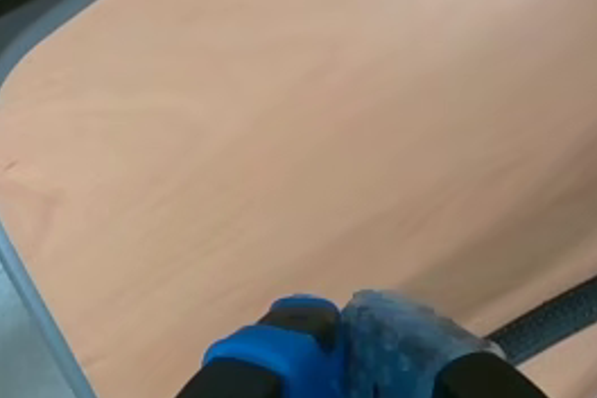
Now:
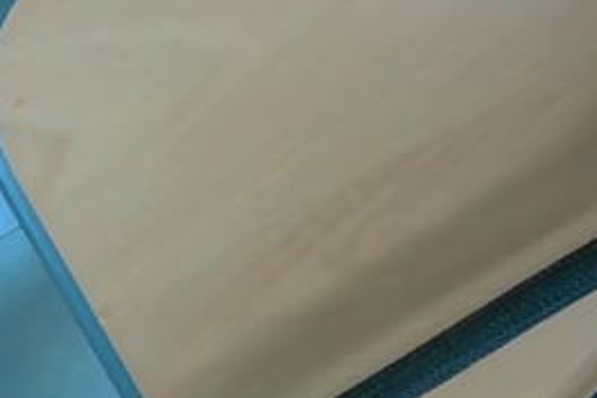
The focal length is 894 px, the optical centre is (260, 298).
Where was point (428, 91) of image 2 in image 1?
[394, 161]
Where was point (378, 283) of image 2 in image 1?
hidden
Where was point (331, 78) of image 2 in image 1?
[303, 147]
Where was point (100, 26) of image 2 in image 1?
[89, 95]
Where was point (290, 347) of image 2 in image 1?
hidden
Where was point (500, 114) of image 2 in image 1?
[461, 183]
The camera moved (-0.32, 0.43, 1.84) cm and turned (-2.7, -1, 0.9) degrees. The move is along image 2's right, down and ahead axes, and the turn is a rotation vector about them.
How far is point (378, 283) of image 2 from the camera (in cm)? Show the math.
Match in image 1: hidden, so can't triangulate
Depth ≈ 30.1 cm
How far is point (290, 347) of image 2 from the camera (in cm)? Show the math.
Match in image 1: hidden, so can't triangulate
Depth ≈ 30.7 cm
